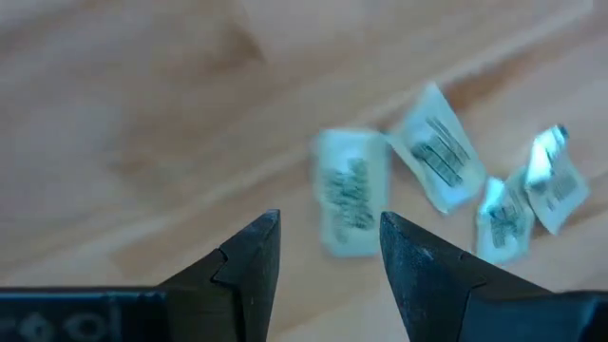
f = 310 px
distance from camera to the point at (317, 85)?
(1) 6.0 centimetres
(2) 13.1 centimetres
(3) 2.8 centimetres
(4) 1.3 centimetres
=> 2
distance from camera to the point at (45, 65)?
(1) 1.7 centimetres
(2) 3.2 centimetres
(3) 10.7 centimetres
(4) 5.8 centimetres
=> 3
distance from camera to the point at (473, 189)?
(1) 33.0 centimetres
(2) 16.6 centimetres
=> 2
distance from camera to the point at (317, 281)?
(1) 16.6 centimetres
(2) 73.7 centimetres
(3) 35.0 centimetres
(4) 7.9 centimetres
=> 1
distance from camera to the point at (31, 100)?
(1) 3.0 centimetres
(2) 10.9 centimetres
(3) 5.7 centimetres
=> 2
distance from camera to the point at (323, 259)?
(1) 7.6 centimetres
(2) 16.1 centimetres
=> 2
